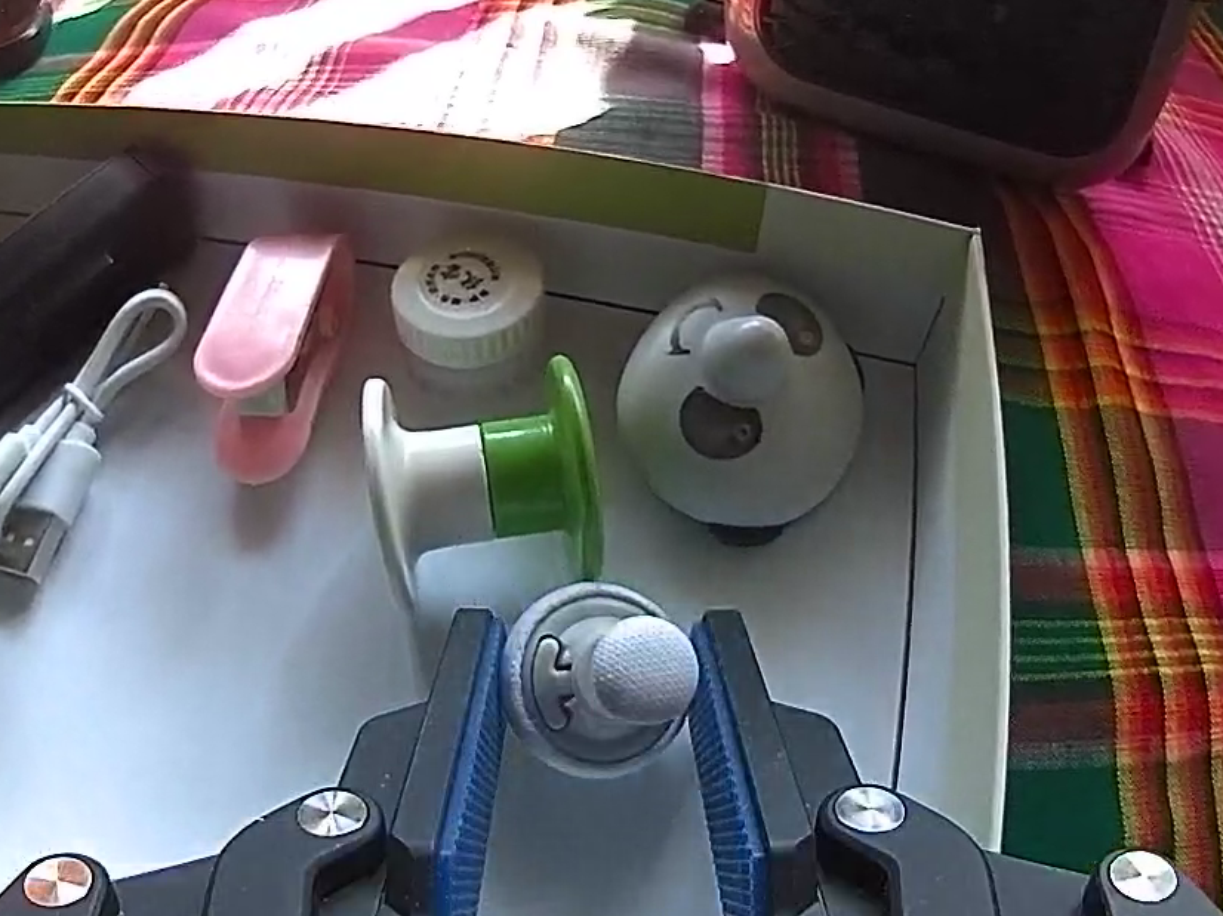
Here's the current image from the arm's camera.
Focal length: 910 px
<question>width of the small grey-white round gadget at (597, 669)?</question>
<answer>0.024 m</answer>
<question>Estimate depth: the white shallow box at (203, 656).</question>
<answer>0.128 m</answer>
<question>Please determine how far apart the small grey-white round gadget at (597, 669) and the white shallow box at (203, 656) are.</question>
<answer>0.067 m</answer>
